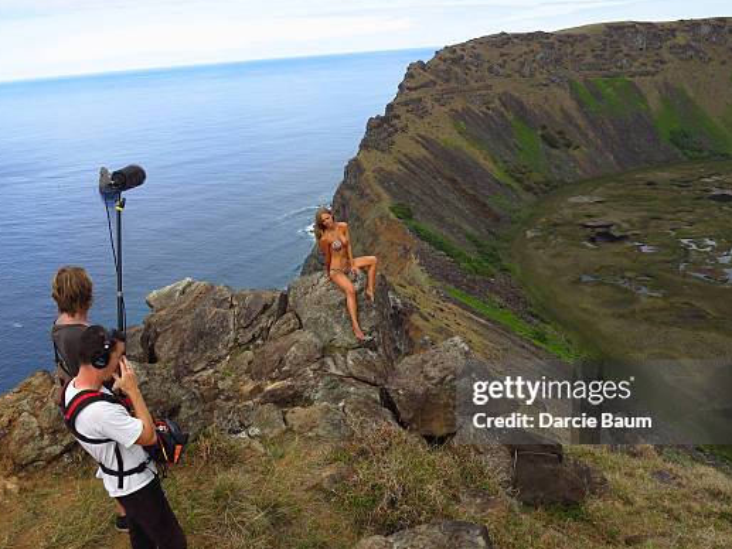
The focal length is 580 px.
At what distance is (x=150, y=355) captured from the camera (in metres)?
14.5

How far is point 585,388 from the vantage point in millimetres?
36805

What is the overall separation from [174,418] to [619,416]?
34616 mm

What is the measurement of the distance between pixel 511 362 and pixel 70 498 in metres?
31.1

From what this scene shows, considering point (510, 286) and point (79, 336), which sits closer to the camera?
point (79, 336)

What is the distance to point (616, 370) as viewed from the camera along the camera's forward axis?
46326 millimetres

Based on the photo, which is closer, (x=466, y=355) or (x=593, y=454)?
(x=466, y=355)

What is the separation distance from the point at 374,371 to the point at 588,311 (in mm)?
46705

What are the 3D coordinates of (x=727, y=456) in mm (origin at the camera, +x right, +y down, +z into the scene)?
(20205, 10183, 31920)

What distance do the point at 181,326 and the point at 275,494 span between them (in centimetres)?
720

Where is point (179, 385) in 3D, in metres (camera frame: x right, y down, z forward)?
(-3.56, 2.13, 11.15)

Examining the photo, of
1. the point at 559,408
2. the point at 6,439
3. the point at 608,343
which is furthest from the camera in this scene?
the point at 608,343

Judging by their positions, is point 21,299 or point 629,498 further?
point 21,299

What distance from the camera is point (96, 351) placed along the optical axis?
5.27 metres

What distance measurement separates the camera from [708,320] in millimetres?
51079

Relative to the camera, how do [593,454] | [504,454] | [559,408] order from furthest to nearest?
[559,408] → [593,454] → [504,454]

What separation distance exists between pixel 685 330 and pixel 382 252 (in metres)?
28.3

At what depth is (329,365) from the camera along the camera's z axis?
43.3ft

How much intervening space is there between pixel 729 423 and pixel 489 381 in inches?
1195

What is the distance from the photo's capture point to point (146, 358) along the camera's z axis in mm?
14461

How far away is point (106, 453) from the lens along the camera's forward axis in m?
5.51

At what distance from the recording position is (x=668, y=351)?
4613cm

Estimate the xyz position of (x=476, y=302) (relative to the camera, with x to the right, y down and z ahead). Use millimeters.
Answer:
(9831, 2474, 51627)
